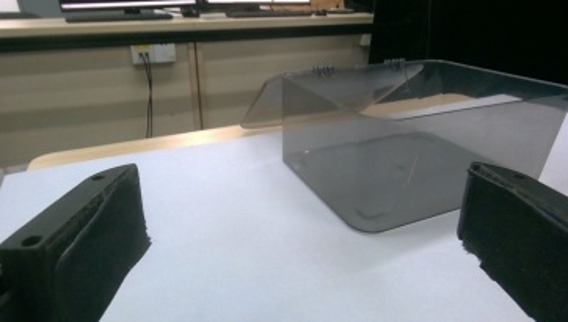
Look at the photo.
Please tell me the depth of the spot at pixel 145,280 as seen from the camera. Give it in metres.
0.23
What is the depth value of the box seen at 411,142? Give it in metres.
0.25
the depth at the spot at pixel 195,71? Give it in metres.
1.46
How far away does the spot at pixel 33,5 sit from the point where this was shot? Give it in metres.
2.83
what is distance of the spot at pixel 444,3 to the camera
Give it in metres.
1.38
